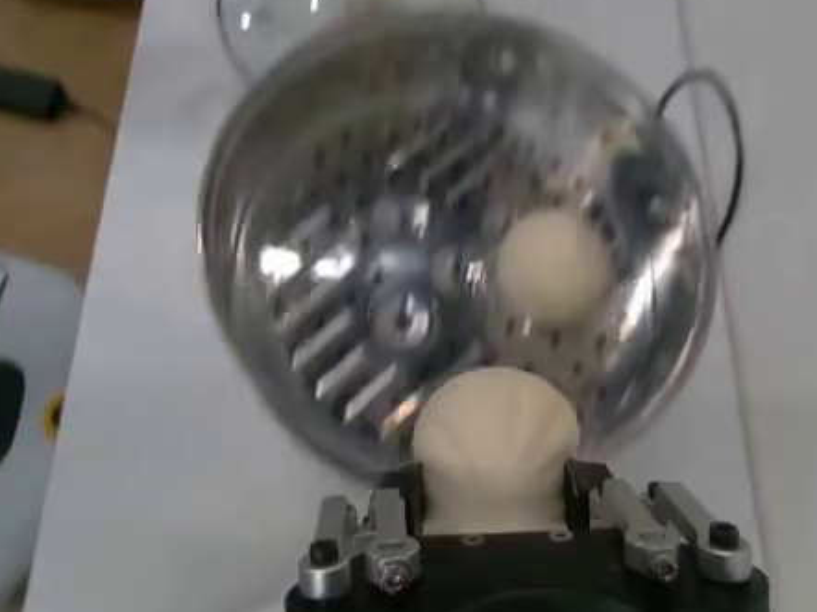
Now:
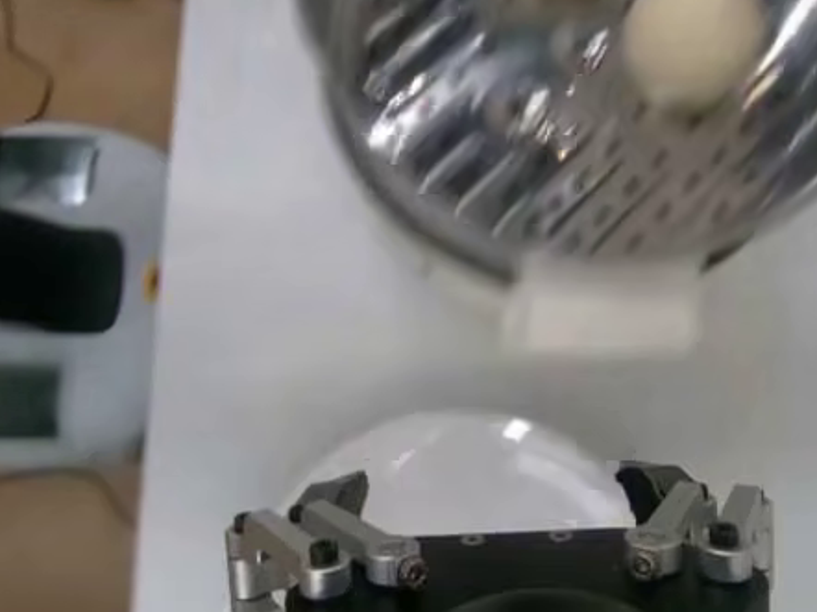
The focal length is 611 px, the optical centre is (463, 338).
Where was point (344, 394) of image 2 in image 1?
[238, 569]
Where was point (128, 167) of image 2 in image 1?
[37, 298]
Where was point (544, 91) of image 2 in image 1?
[429, 307]
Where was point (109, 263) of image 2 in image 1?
[6, 394]
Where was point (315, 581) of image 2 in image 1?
on the gripper
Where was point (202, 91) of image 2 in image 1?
[117, 268]
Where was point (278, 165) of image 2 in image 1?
[186, 340]
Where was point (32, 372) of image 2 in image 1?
out of view
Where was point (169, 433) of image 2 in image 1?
out of view
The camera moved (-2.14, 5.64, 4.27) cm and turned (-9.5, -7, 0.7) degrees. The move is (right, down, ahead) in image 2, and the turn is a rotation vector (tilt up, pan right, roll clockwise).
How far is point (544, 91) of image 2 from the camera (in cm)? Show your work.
Match in image 1: (429, 307)
Lens distortion: small
With the camera's turn undone = (429, 307) rotated by (9.5, 7, -0.7) degrees = (503, 203)
Disparity in y = 203 − 91 = 112 px
Pixels from centre = 203 − 338 = -135 px
Depth = (focal length × move down − pixels from centre × move ahead) / disparity = (611 × 5.64 − (-135) × 4.27) / 112 = (3446.04 − (-576.45)) / 112 = 4022.49 / 112 = 35.9 cm
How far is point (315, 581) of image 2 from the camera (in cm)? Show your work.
Match in image 1: it moves with the camera, so can't triangulate
Estimated depth ≈ 14.3 cm
